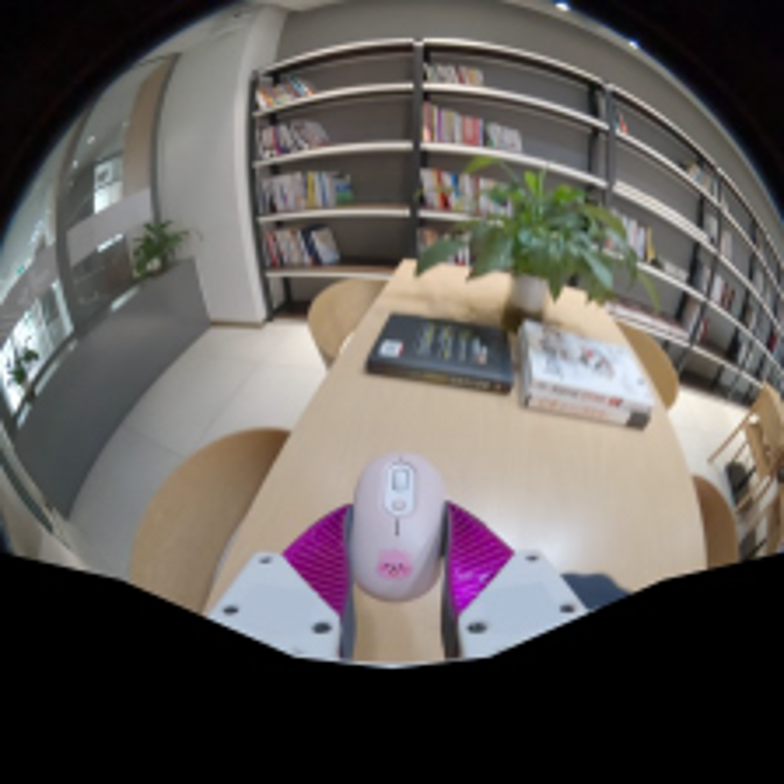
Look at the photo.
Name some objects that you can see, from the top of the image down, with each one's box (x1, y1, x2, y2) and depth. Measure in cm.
1. green potted plant: [416, 158, 658, 326], 44.4 cm
2. white book: [312, 228, 340, 262], 190.9 cm
3. wooden chair: [308, 280, 385, 368], 88.6 cm
4. black book: [368, 315, 514, 396], 53.9 cm
5. white book: [518, 318, 654, 413], 48.8 cm
6. white book: [525, 396, 651, 430], 45.5 cm
7. wooden chair: [130, 430, 287, 612], 35.9 cm

